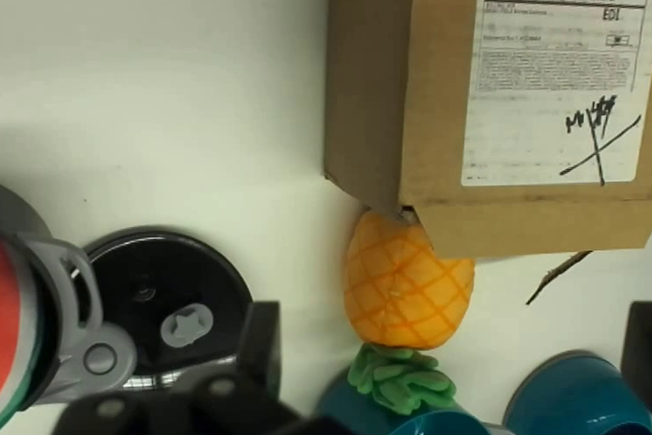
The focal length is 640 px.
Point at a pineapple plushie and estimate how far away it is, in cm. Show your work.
Location: (406, 288)
Endpoints: (344, 270), (468, 305)
Size in the image = sqrt((468 - 344)^2 + (305 - 270)^2) = 129 px
Actual size: about 7.7 cm
Distance from the camera = focal length * actual size / size in the image = 640 * 7.7 / 129 = 38.2 cm
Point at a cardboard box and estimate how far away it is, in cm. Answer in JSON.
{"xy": [403, 52], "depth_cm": 28.9}
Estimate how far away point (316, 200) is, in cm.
40.6
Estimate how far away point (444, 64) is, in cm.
28.9
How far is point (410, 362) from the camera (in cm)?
38.6
